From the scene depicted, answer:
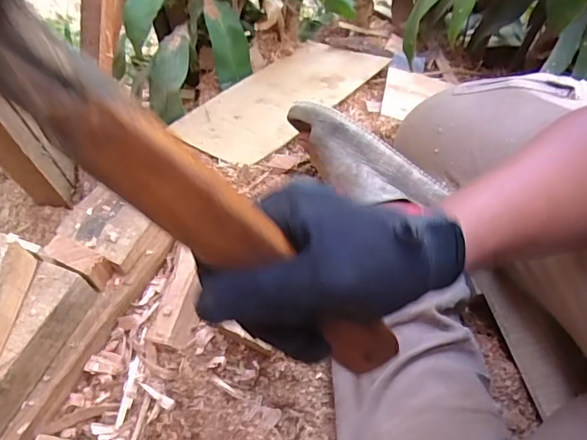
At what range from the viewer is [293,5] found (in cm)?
95.4

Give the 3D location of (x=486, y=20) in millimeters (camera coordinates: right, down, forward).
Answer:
(394, -408, 914)

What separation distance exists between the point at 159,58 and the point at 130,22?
0.272 ft

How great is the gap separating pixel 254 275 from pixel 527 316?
1.378ft

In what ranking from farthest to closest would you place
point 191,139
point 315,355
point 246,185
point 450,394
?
point 191,139 → point 246,185 → point 450,394 → point 315,355

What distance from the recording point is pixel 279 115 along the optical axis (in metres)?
0.80

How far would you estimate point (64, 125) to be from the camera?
0.554 feet

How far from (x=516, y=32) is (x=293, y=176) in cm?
73.7

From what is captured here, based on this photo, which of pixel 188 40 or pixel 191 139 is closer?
pixel 191 139

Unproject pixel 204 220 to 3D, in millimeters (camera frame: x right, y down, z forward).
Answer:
(-40, 0, 206)

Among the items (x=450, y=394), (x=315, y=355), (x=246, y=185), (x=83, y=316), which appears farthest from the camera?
(x=246, y=185)

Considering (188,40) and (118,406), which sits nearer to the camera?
(118,406)

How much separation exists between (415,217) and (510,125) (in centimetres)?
31.7

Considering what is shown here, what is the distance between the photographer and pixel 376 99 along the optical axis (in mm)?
827

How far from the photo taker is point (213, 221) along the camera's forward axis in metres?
0.21

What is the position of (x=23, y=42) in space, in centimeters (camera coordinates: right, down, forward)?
(-8.9, -5.9, 15.1)

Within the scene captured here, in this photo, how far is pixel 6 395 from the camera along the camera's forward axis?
421 mm

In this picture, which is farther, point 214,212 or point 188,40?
point 188,40

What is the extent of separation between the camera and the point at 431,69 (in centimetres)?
89.5

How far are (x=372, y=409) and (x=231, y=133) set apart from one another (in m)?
0.52

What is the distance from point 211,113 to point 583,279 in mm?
645

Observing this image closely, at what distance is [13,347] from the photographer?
1.399 ft

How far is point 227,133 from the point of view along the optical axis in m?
0.78
